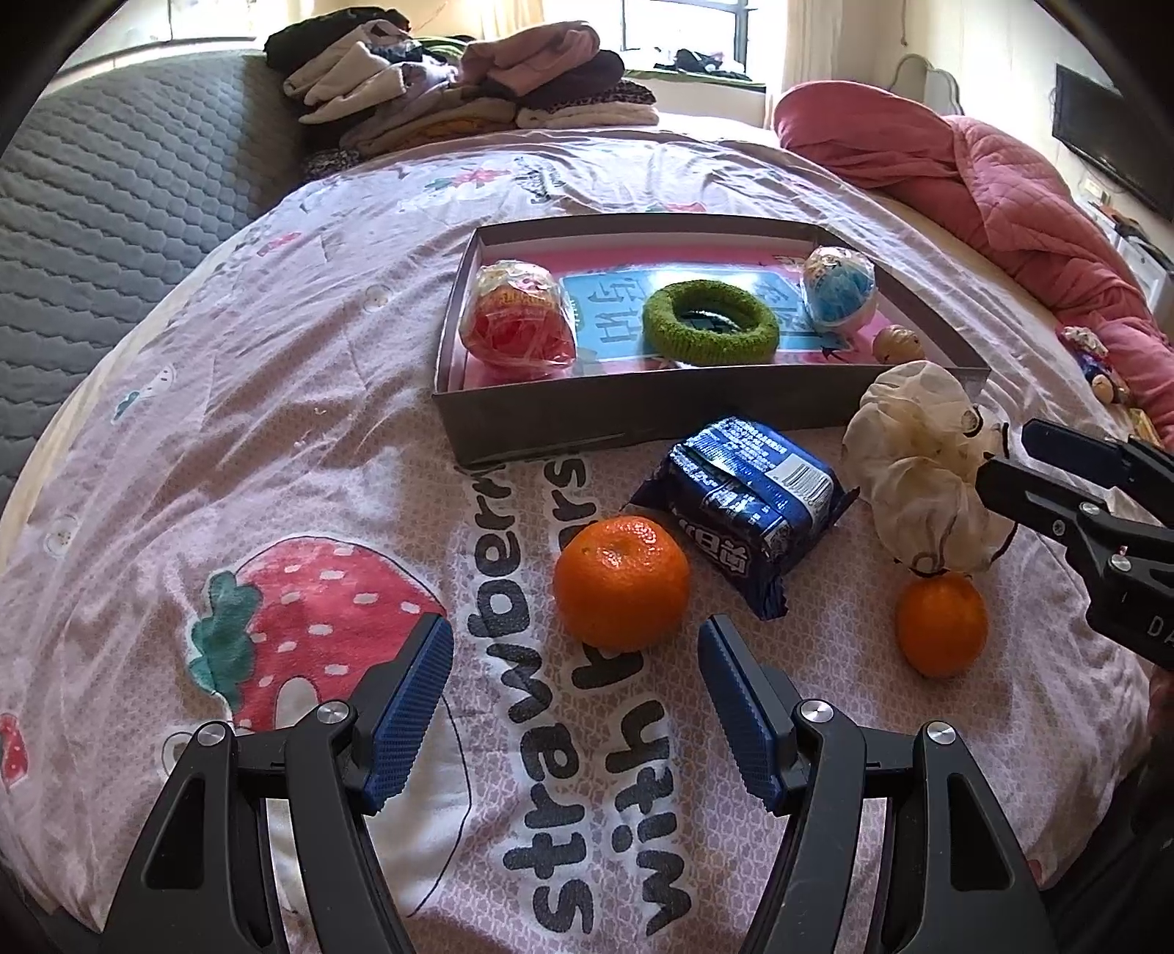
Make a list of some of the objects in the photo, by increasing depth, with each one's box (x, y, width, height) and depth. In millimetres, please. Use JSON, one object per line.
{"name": "blue snack package", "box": [630, 417, 228, 203], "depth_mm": 130}
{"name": "cream fabric scrunchie", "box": [842, 361, 172, 214], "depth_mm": 132}
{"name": "shallow rectangular box", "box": [434, 213, 556, 254], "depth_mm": 174}
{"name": "red wrapped candy ball", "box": [459, 261, 117, 115], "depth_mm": 182}
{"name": "small brown ball", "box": [872, 325, 54, 40], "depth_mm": 191}
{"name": "green fuzzy ring", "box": [643, 280, 136, 86], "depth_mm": 197}
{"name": "blue wrapped candy ball", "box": [802, 247, 76, 87], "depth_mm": 203}

